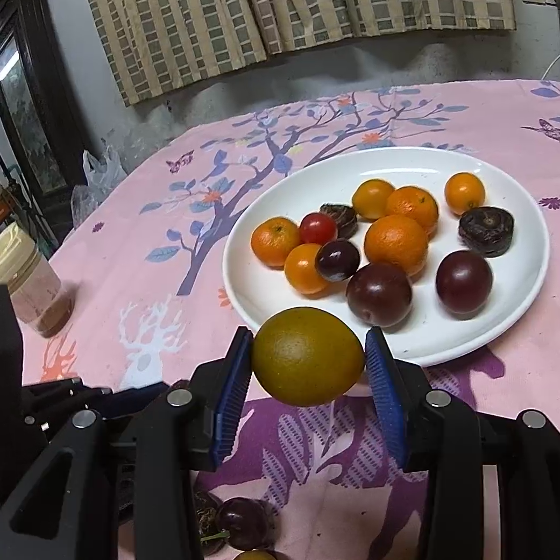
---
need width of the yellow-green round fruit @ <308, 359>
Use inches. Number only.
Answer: 1.5
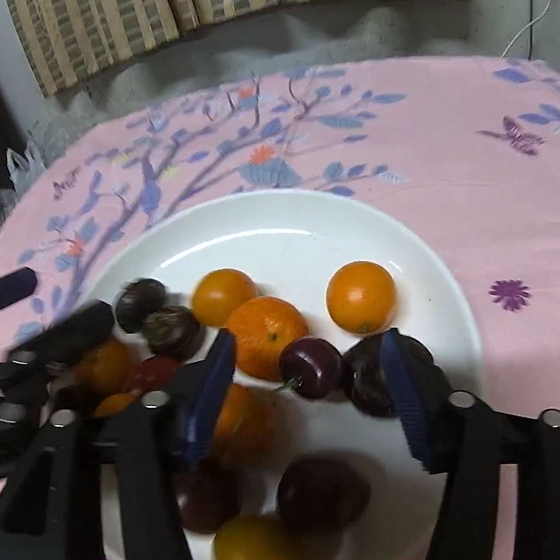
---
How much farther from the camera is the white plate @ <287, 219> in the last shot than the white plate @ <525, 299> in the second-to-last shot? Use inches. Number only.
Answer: 2.8
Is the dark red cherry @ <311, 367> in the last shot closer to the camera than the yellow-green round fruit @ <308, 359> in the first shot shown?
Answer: No.
